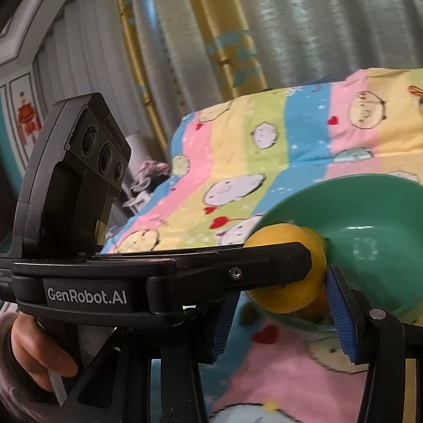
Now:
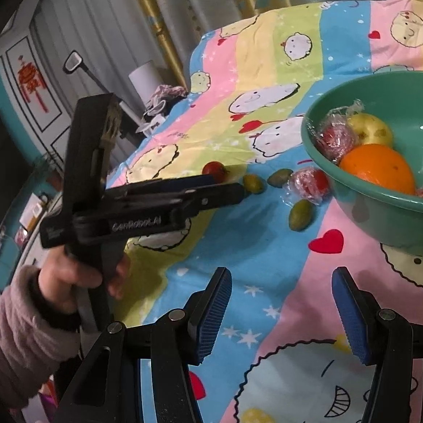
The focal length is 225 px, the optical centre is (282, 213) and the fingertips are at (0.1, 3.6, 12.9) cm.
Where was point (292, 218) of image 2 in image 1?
[240, 317]
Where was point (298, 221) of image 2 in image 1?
[245, 319]
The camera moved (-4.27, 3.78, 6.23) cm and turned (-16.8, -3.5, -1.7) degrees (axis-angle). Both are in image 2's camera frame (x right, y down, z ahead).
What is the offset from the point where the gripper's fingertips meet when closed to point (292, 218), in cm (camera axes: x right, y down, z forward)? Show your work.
In image 1: (240, 317)
Lens distortion: too large to triangulate
Depth: about 18.8 cm
Right of the camera = (x - centre x) * depth / focal length = (292 - 282) * 18.8 / 225 = 0.8 cm
Down from the camera = (y - centre y) * depth / focal length = (218 - 213) * 18.8 / 225 = 0.4 cm
From the fingertips = (right, down, depth) - fingertips = (0.8, 0.4, 18.8) - (0.1, 3.6, 12.9) = (0.7, -3.2, 5.9) cm
Would closing now pinch that exact spot? no
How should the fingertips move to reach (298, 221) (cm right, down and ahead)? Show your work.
In image 1: (245, 319)
Lens distortion: too large to triangulate
Depth: about 18.7 cm
Right of the camera = (x - centre x) * depth / focal length = (298 - 282) * 18.7 / 225 = 1.3 cm
Down from the camera = (y - centre y) * depth / focal length = (221 - 213) * 18.7 / 225 = 0.7 cm
From the fingertips = (right, down, depth) - fingertips = (1.3, 0.7, 18.7) - (0.1, 3.6, 12.9) = (1.2, -2.9, 5.8) cm
Would closing now pinch that exact spot? no
